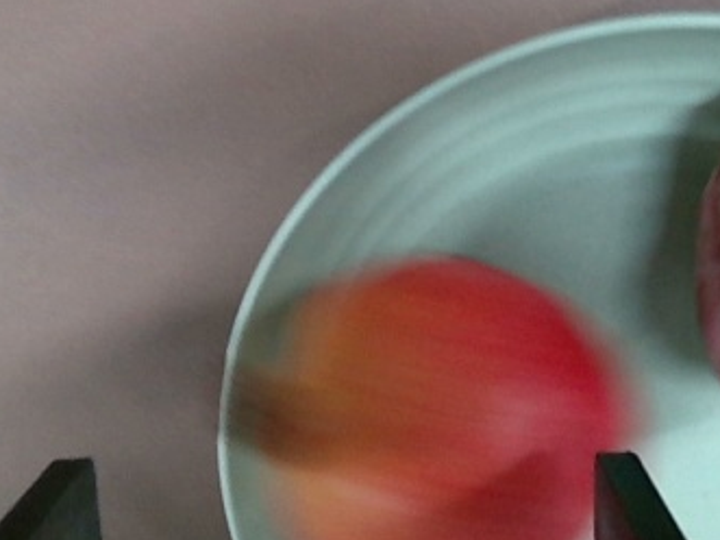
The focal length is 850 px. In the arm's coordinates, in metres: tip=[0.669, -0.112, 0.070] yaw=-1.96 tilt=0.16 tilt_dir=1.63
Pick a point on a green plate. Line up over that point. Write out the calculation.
Green plate: at (570, 133)
Where the gripper would land: (361, 437)
Error right in the picture ≈ 0.046 m
Error up in the picture ≈ 0.058 m
Picture right, in the arm's axes = (cos(yaw), sin(yaw)) = (cos(-1.96), sin(-1.96)) = (-0.379, -0.925)
Picture up, in the arm's axes = (-sin(yaw), cos(yaw)) = (0.925, -0.379)
Move = error right * picture right + error up * picture up = 0.046 * (-0.379, -0.925) + 0.058 * (0.925, -0.379) = (0.036, -0.065) m
Target = tip + move = (0.669, -0.112) + (0.036, -0.065) = (0.705, -0.177) m
Distance to move = sqrt(0.036^2 + (-0.065)^2) = 0.074 m
Lined up to begin with (within 0.02 m)? 0.074 >= 0.02, so no
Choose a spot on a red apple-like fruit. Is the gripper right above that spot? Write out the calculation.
Red apple-like fruit: at (442, 432)
Where the gripper would land: (361, 437)
Error right in the picture ≈ 0.018 m
Error up in the picture ≈ 0.002 m
Picture right, in the arm's axes = (cos(yaw), sin(yaw)) = (cos(-1.96), sin(-1.96)) = (-0.379, -0.925)
Picture up, in the arm's axes = (-sin(yaw), cos(yaw)) = (0.925, -0.379)
Move = error right * picture right + error up * picture up = 0.018 * (-0.379, -0.925) + 0.002 * (0.925, -0.379) = (-0.005, -0.017) m
Target = tip + move = (0.669, -0.112) + (-0.005, -0.017) = (0.664, -0.129) m
Distance to move = sqrt((-0.005)^2 + (-0.017)^2) = 0.018 m
Lined up (within 0.02 m)? 0.018 < 0.02, so yes
